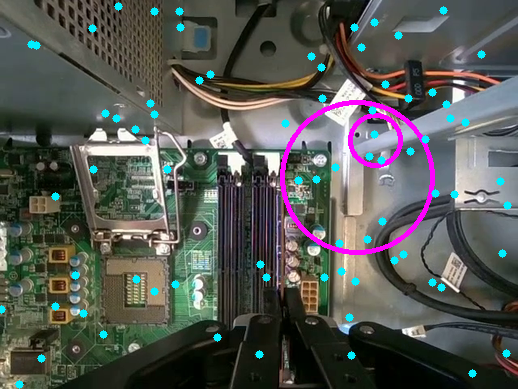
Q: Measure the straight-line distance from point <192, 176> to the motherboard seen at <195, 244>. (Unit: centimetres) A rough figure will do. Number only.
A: 4
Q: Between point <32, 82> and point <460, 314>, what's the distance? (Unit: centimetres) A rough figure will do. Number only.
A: 23
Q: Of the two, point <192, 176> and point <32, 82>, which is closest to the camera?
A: point <32, 82>
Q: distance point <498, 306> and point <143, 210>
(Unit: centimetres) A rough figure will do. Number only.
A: 23
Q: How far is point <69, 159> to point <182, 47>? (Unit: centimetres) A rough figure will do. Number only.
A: 10
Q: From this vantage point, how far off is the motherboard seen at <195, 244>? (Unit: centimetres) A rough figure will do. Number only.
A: 19
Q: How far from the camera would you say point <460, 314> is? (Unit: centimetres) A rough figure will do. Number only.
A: 19
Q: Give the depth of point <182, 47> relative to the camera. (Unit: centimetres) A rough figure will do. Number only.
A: 20
